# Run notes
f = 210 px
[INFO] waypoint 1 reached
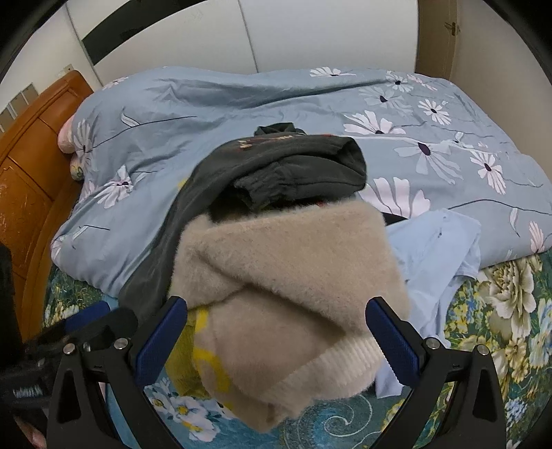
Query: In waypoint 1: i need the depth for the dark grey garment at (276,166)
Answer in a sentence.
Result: The dark grey garment at (276,166) appears at a camera distance of 17.6cm.
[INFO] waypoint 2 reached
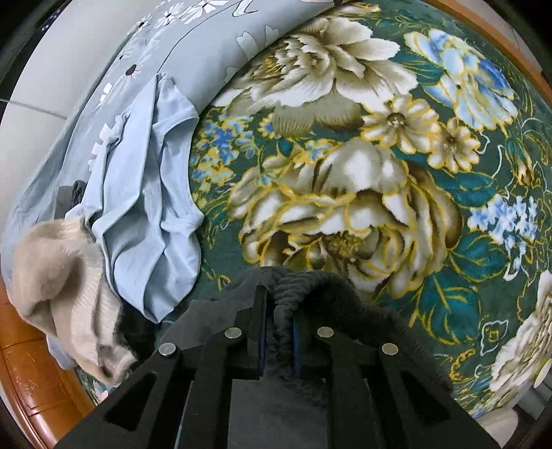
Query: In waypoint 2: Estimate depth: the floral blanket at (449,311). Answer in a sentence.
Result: The photo places the floral blanket at (449,311) at a depth of 14.7cm.
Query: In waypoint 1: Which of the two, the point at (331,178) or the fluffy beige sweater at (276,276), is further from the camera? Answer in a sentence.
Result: Comparing the point at (331,178) with the fluffy beige sweater at (276,276), the object at greater depth is the point at (331,178).
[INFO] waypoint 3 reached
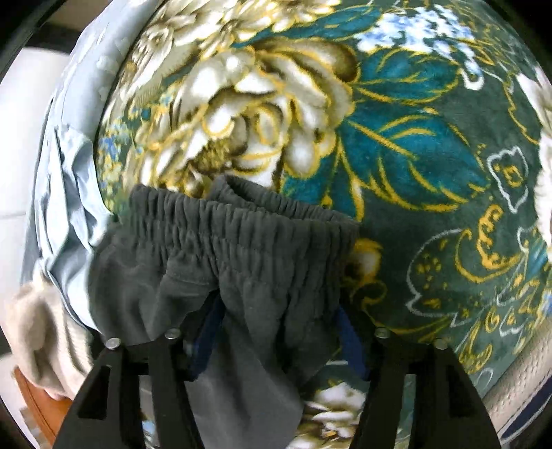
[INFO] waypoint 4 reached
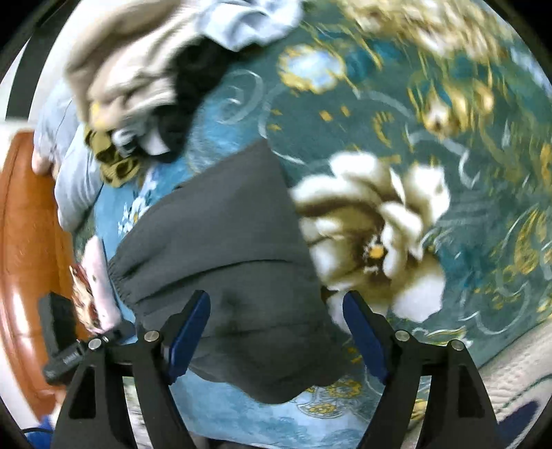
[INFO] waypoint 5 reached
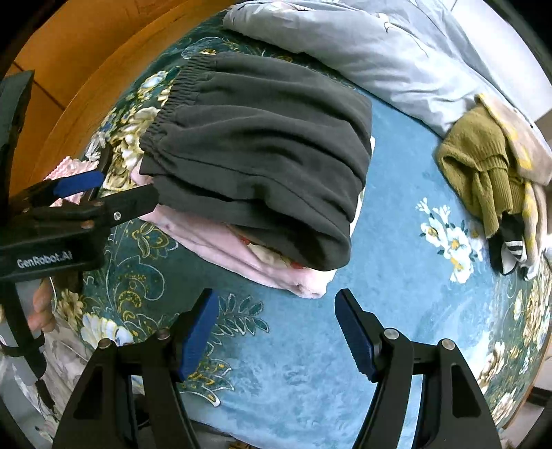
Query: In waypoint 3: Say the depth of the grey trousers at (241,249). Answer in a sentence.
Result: The grey trousers at (241,249) lie at roughly 10.2cm from the camera.
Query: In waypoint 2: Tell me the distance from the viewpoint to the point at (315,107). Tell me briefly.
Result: The point at (315,107) lies at roughly 19.8cm from the camera.
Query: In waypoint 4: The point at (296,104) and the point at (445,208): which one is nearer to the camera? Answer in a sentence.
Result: Comparing the point at (296,104) with the point at (445,208), the nearer to the camera is the point at (445,208).
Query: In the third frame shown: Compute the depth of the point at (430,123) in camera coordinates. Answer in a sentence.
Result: The point at (430,123) has a depth from the camera of 9.0cm.
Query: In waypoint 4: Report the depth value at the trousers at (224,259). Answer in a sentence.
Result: The distance between the lens and the trousers at (224,259) is 14.2cm.
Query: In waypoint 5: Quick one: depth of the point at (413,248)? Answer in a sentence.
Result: The camera's distance to the point at (413,248) comes out to 29.5cm.
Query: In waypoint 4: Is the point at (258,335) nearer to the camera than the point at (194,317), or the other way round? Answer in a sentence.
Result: The nearer to the camera, of the point at (194,317) and the point at (258,335), is the point at (194,317).
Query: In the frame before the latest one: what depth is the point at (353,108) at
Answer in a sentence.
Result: Seen from the camera, the point at (353,108) lies at a depth of 13.6cm.
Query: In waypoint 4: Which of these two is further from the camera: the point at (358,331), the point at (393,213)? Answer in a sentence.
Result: Depth comparison of the point at (358,331) and the point at (393,213): the farther is the point at (393,213).
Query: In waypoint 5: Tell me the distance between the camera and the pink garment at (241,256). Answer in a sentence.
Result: The camera's distance to the pink garment at (241,256) comes out to 25.1cm.
